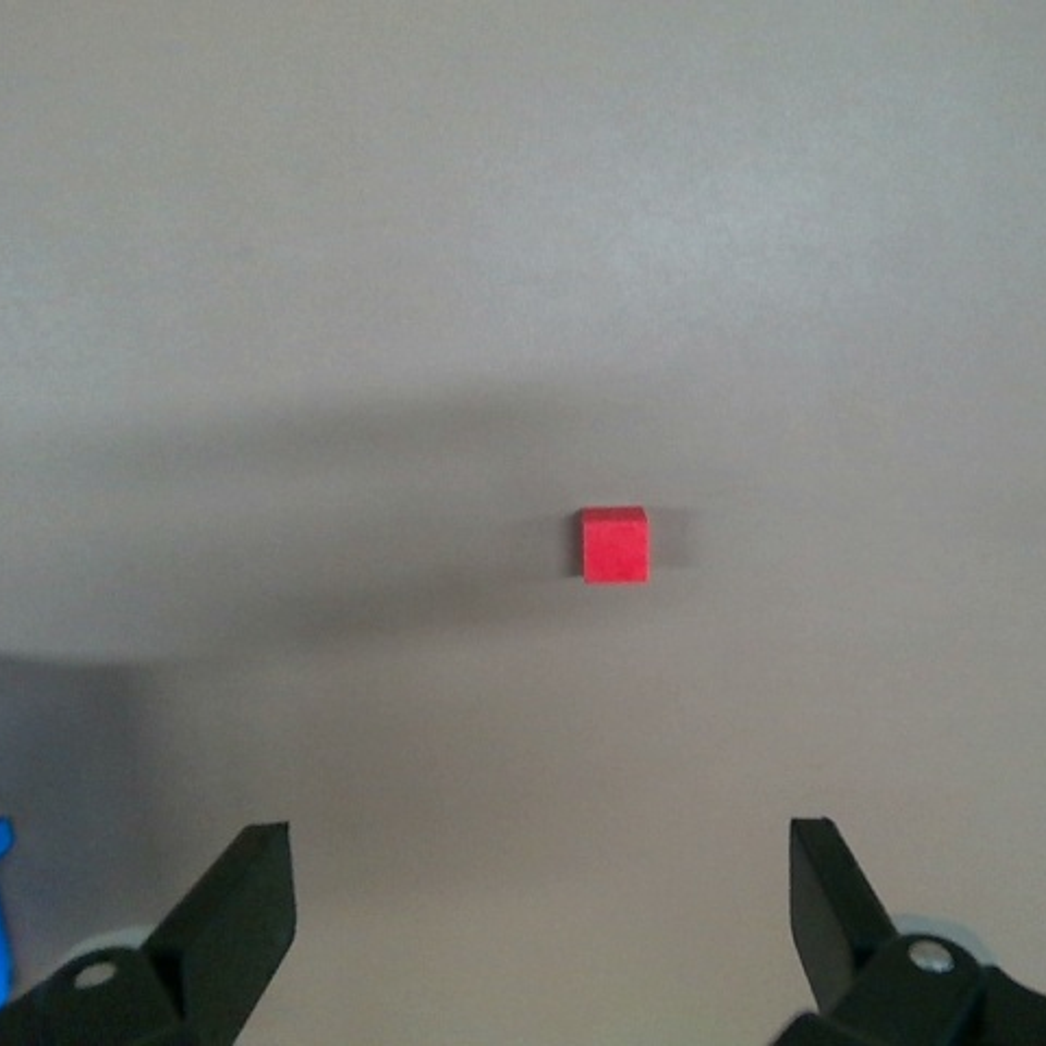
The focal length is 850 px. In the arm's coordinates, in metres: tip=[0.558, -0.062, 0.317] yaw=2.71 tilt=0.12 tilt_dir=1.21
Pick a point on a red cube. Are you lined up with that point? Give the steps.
Red cube: at (615, 532)
Going straight down, the gripper lands at: (567, 499)
Offset right in the picture ≈ 0.026 m
Offset up in the picture ≈ -0.012 m
Picture right, in the arm's axes = (cos(yaw), sin(yaw)) = (cos(2.71), sin(2.71)) = (-0.908, 0.418)
Picture up, in the arm's axes = (-sin(yaw), cos(yaw)) = (-0.418, -0.908)
Move = offset right × picture right + offset up × picture up = 0.026 × (-0.908, 0.418) + (-0.012) × (-0.418, -0.908) = (-0.019, 0.022) m
Target = tip + move = (0.558, -0.062) + (-0.019, 0.022) = (0.539, -0.040) m
Distance to move = √((-0.019)² + 0.022²) = 0.029 m
Lined up (within 0.02 m)? 0.029 ≥ 0.02, so no
